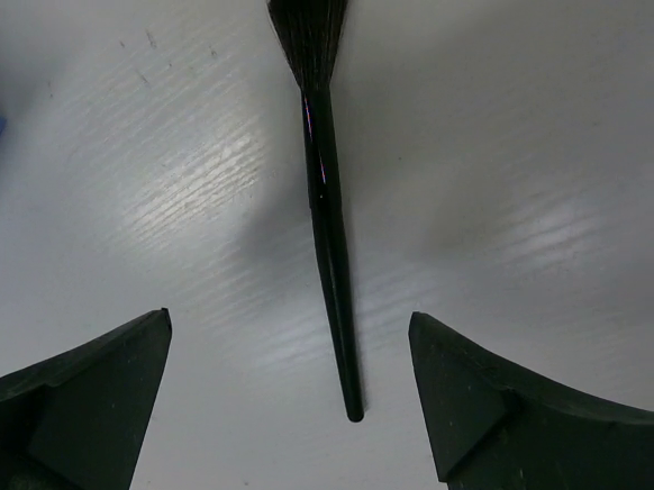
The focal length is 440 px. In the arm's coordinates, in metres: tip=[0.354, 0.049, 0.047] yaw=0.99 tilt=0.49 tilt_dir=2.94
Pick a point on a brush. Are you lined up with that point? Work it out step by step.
Brush: pixel (308, 25)
Going straight down, the gripper lands at: (307, 278)
Offset right in the picture ≈ 0.002 m
Offset up in the picture ≈ 0.091 m
Picture right, in the arm's axes = (cos(yaw), sin(yaw)) = (cos(0.99), sin(0.99)) = (0.549, 0.836)
Picture up, in the arm's axes = (-sin(yaw), cos(yaw)) = (-0.836, 0.549)
Move = offset right × picture right + offset up × picture up = 0.002 × (0.549, 0.836) + 0.091 × (-0.836, 0.549) = (-0.075, 0.052) m
Goal = tip + move = (0.354, 0.049) + (-0.075, 0.052) = (0.279, 0.101) m
Length of the move = √((-0.075)² + 0.052²) = 0.091 m
Lined up (within 0.02 m)? 0.091 ≥ 0.02, so no
